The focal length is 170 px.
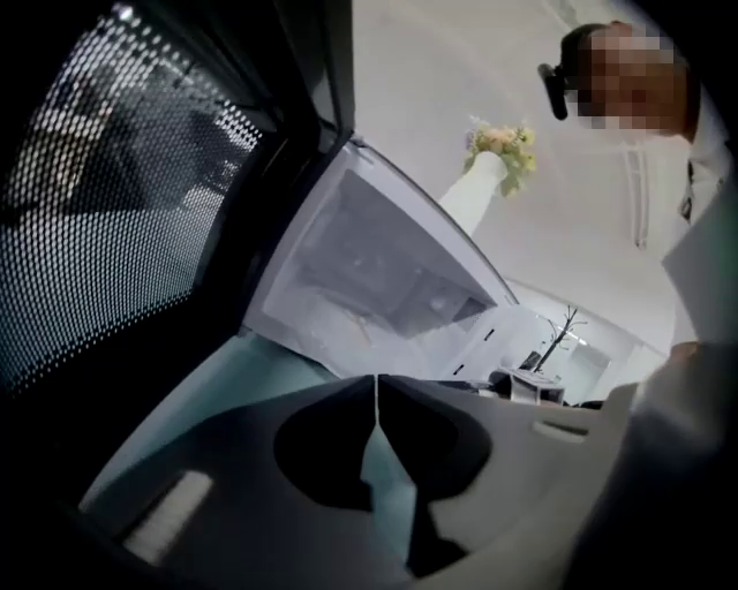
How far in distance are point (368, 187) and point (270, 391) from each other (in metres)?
0.221

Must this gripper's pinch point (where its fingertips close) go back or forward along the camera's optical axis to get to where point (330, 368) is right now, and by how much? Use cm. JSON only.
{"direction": "forward", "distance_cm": 10.1}

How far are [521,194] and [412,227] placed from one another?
3.604m

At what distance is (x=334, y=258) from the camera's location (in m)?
0.425

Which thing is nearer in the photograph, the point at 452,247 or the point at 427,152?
the point at 452,247

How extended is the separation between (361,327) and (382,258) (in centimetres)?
21.1

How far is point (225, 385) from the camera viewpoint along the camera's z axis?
11.1 centimetres

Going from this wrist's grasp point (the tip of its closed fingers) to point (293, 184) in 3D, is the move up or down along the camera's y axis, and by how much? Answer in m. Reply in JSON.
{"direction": "up", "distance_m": 0.131}

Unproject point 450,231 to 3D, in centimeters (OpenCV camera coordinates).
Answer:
(8.7, -6.9, 18.3)

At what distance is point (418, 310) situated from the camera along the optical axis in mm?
403

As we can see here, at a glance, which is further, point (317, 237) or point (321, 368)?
point (317, 237)

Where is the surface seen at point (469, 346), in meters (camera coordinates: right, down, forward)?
(0.155, 0.089, 0.253)

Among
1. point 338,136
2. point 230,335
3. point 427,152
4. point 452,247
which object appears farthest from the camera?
point 427,152

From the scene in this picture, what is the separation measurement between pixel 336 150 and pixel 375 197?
6.3 centimetres

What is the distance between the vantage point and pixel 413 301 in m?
0.438

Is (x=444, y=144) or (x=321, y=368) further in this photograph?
(x=444, y=144)

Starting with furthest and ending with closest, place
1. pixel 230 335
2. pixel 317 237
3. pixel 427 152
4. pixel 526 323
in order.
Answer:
pixel 427 152 → pixel 317 237 → pixel 526 323 → pixel 230 335

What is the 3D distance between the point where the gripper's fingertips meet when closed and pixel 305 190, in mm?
150

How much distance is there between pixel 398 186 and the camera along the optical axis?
0.158 meters

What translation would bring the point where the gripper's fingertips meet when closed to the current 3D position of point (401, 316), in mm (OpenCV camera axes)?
(66, 12, 335)

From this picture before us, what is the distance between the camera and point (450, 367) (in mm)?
261

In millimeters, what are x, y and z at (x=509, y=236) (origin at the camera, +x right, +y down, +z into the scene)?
(2773, -1118, 2954)

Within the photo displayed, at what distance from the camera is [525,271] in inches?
103.79

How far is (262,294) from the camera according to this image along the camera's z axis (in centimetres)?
15.6

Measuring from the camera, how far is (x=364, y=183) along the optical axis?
6.14 inches

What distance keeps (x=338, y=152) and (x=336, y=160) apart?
0.014m

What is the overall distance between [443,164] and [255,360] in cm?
399.6
